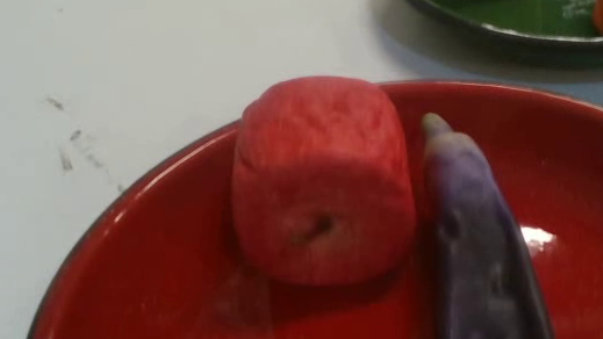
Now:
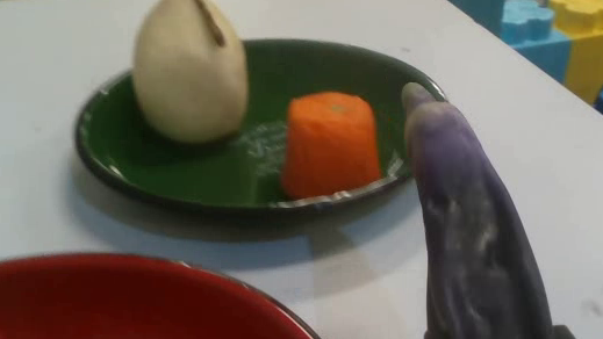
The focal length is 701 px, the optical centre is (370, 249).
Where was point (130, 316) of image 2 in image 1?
[482, 141]
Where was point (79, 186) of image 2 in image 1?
[383, 22]
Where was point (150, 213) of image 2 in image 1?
[459, 50]
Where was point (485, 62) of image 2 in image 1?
out of view
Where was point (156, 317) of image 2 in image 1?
[508, 143]
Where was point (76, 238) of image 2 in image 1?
[393, 71]
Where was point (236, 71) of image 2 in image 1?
out of view
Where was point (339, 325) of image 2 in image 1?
out of view
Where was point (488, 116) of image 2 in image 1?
out of view
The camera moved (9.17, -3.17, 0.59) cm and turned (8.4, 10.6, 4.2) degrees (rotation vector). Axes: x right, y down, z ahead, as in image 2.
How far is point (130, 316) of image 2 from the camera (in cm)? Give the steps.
Match in image 1: (482, 141)
Lens distortion: small
Without the rotation = (482, 141) rotated by (-8.4, -10.6, -4.2) degrees = (346, 242)
Parallax in x = 346 − 130 = 216 px
Pixels from centre = 346 − 370 = -24 px
Depth = (focal length × move right − pixels from centre × move ahead) / parallax = (701 × 9.17 − (-24) × 0.59) / 216 = (6428.17 − (-14.16)) / 216 = 6442.33 / 216 = 29.8 cm
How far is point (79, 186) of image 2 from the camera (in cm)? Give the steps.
Match in image 1: (383, 22)
Lens distortion: small
Without the rotation = (383, 22) rotated by (-8.4, -10.6, -4.2) degrees = (241, 133)
Parallax in x = 241 − 79 = 162 px
Pixels from centre = 241 − 370 = -129 px
Depth = (focal length × move right − pixels from centre × move ahead) / parallax = (701 × 9.17 − (-129) × 0.59) / 162 = (6428.17 − (-76.11)) / 162 = 6504.28 / 162 = 40.1 cm
